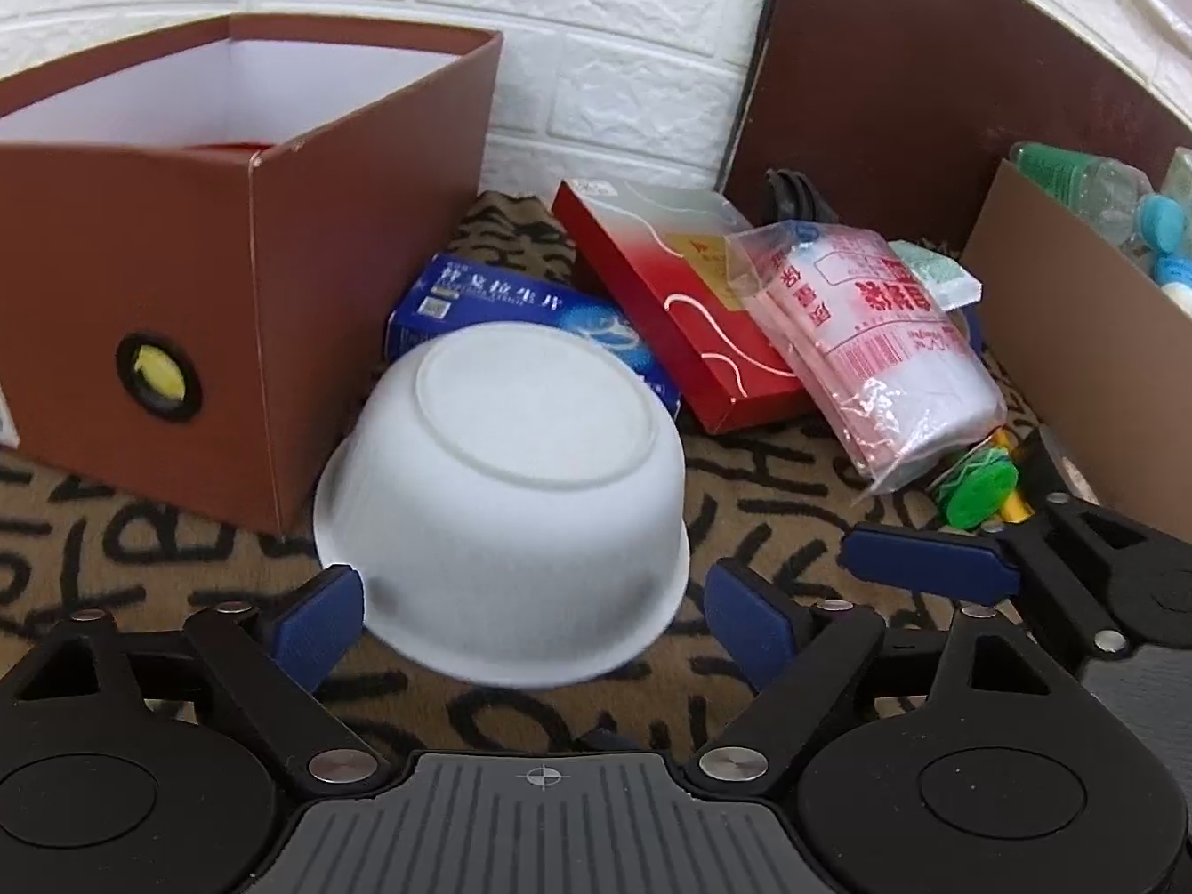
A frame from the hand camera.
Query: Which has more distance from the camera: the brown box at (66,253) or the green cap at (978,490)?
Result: The green cap.
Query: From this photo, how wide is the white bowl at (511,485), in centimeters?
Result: 10.3 cm.
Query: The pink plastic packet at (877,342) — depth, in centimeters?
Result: 21.7 cm.
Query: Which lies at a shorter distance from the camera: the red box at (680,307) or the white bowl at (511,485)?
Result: The white bowl.
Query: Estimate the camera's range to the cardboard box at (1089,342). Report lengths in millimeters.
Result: 282 mm.
